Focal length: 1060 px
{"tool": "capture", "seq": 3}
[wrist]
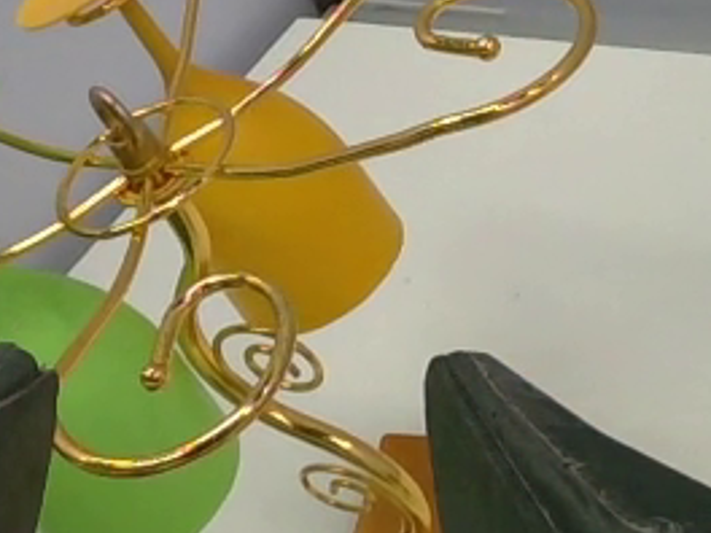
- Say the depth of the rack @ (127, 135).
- Maybe 11.6 inches.
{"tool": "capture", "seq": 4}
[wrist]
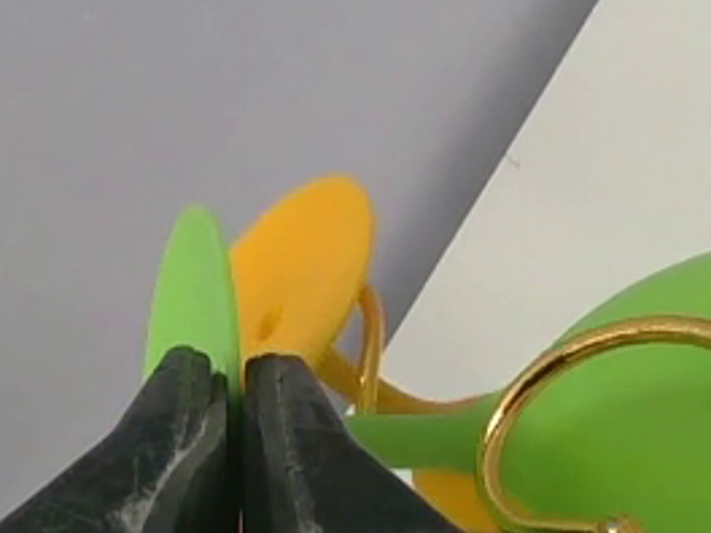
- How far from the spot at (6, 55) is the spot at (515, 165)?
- ~13.0 inches
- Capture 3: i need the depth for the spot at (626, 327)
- 23.7 inches from the camera.
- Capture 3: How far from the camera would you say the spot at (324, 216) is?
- It's about 16.7 inches away.
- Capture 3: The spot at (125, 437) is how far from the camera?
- Somewhere near 13.7 inches.
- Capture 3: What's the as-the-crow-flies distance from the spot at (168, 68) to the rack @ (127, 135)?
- Best guess: 4.7 inches.
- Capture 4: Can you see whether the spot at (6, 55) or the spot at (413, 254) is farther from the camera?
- Farther: the spot at (413, 254)
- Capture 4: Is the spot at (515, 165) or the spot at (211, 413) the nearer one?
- The spot at (211, 413) is closer to the camera.
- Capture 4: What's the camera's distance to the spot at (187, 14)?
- Estimated at 23.6 inches.
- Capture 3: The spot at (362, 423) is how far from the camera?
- Approximately 24.4 inches.
